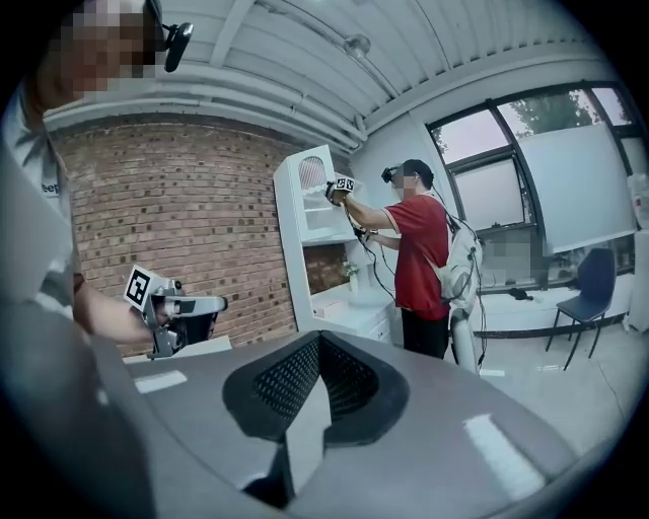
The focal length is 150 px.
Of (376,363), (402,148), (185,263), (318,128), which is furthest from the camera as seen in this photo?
(402,148)

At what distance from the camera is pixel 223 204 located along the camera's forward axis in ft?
3.157

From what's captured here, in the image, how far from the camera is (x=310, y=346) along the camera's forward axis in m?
0.093

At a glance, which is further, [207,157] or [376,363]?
[207,157]

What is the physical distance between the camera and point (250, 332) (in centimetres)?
98.3

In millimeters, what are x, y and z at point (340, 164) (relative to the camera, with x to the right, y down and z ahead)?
(229, -1259, 1900)

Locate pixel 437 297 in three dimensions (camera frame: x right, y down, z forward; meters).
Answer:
(0.553, 0.197, 0.629)

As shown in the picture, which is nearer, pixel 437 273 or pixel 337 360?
pixel 337 360

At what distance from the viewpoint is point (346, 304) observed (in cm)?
106.6

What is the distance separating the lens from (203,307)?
8.40 inches

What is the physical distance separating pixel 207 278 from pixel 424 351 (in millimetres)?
1367

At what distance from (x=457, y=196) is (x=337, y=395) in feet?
7.037

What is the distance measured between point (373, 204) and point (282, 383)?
2087mm

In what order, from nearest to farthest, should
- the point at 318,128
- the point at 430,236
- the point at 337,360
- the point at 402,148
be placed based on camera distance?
the point at 337,360 < the point at 430,236 < the point at 318,128 < the point at 402,148

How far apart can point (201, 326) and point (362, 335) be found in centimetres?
73.3

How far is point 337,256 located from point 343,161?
1.396 metres

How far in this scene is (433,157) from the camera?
128.0 cm

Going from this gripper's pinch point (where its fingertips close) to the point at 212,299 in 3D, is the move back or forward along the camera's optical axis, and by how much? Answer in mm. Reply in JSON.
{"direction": "forward", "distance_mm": 118}

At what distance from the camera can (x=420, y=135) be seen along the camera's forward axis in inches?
51.67

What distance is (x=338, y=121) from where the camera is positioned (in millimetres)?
1291

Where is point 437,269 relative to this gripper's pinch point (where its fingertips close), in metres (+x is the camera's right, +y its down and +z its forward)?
(0.548, 0.005, 0.520)

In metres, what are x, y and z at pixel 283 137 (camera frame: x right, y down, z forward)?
(-0.426, -1.277, 1.364)

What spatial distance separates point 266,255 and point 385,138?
2.037 m

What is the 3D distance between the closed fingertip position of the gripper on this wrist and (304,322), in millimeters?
1077

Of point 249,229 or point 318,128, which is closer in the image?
point 249,229

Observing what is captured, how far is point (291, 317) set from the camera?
1.211 meters

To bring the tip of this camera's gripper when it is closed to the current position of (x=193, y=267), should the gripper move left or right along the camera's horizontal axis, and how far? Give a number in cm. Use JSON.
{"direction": "left", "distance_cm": 82.1}
